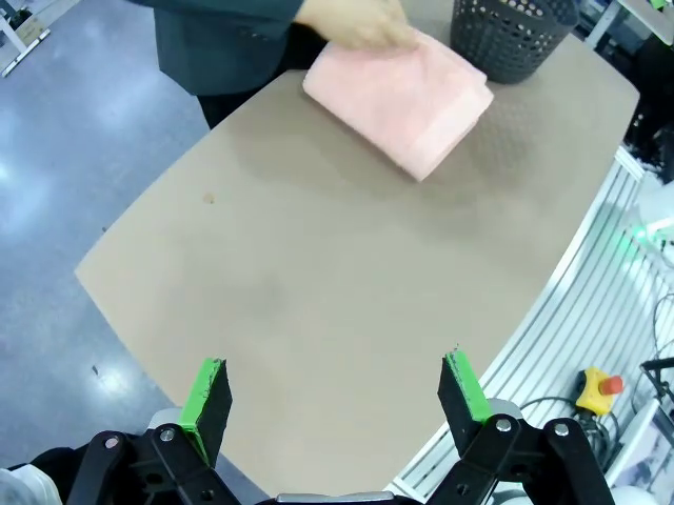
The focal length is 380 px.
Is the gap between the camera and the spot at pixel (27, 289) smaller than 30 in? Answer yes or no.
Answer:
no
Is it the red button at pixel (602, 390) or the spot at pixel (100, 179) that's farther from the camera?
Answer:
the spot at pixel (100, 179)
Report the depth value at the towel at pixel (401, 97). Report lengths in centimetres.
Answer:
53.3 cm
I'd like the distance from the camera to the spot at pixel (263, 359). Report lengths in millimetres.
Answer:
521 mm
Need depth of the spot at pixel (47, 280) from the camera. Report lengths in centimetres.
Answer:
144.1 cm
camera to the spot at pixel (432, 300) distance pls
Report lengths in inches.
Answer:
21.6 in
